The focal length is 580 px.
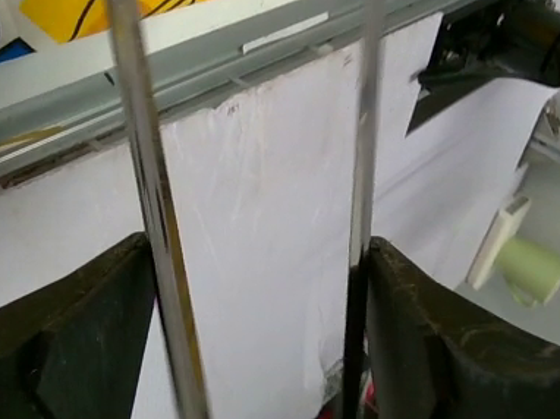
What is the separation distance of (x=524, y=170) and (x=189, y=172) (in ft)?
2.40

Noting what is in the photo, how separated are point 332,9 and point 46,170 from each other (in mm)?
197

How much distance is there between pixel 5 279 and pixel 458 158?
0.53 meters

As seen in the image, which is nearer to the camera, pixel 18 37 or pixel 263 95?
pixel 18 37

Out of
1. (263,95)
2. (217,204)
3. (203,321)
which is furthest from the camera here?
(203,321)

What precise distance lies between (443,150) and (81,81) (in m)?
0.45

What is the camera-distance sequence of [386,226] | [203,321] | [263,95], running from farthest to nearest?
[386,226]
[203,321]
[263,95]

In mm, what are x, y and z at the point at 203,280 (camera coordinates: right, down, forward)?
(-56, 51, 421)

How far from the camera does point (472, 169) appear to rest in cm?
73.3

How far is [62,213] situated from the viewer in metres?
0.29

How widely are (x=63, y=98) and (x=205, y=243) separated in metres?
0.16

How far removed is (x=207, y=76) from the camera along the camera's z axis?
312 mm

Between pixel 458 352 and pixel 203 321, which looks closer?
pixel 458 352

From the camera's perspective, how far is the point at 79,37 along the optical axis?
0.24 meters

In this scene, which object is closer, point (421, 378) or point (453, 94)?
point (421, 378)

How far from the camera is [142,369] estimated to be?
1.380 ft

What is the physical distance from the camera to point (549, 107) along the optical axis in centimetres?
81.2

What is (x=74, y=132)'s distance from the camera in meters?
0.27

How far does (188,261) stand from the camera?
0.39 metres

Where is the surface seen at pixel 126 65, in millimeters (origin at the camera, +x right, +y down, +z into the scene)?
(-72, -68, 268)

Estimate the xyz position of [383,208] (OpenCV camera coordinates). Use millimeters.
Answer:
(106, -1, 591)

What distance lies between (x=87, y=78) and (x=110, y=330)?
0.578ft

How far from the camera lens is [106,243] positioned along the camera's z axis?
0.32 m
